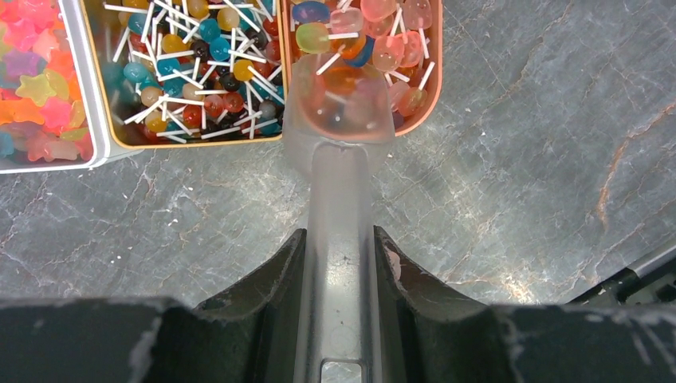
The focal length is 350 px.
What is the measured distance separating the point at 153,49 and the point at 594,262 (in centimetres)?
41.1

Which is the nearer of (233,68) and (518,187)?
(233,68)

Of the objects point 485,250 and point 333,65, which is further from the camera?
point 485,250

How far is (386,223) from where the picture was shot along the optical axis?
0.300 m

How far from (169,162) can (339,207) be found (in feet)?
0.663

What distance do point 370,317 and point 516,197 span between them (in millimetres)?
243

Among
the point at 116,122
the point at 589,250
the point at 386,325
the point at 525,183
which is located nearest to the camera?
the point at 386,325

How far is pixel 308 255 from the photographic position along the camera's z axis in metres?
0.123

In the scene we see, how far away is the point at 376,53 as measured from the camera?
23.0cm

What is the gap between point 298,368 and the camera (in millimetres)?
97

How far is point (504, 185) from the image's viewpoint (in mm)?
297

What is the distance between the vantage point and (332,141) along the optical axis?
0.156m

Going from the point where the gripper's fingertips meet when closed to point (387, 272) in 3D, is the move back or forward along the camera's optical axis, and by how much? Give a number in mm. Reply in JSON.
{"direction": "back", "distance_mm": 55}

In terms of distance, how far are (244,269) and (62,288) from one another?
0.522 ft

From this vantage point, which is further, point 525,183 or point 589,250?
point 589,250

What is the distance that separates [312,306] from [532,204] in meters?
0.264

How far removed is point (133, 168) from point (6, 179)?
0.324 ft

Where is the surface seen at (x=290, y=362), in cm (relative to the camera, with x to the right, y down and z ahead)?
(-1.3, 4.1, 8.3)

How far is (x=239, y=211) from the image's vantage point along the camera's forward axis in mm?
289

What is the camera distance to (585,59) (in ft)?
0.897

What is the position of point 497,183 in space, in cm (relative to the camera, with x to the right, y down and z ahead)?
(13.3, -0.7, 29.6)

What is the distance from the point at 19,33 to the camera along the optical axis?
22.7 cm

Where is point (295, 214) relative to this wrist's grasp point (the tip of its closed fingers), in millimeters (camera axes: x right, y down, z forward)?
(-39, 0, 143)

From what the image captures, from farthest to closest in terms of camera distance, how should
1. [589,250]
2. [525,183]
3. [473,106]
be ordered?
[589,250], [525,183], [473,106]

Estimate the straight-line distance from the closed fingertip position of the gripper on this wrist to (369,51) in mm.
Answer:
136

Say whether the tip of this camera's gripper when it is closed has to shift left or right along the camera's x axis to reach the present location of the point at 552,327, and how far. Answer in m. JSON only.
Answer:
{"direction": "right", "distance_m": 0.022}

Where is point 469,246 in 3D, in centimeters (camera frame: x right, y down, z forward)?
(11.4, 4.9, 31.1)
